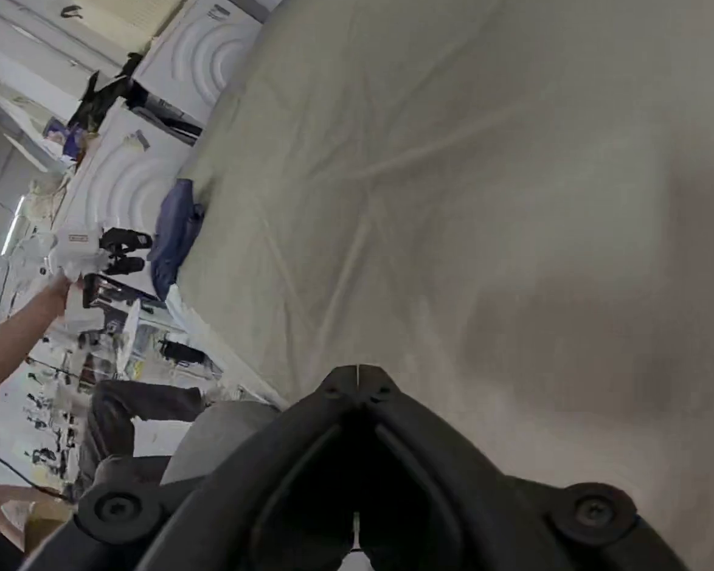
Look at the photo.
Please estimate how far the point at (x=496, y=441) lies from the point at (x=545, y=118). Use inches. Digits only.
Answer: 7
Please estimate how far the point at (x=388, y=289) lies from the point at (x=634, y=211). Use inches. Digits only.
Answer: 6
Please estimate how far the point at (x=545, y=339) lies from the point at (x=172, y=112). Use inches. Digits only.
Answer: 53
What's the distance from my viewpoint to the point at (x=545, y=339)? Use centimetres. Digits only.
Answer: 14
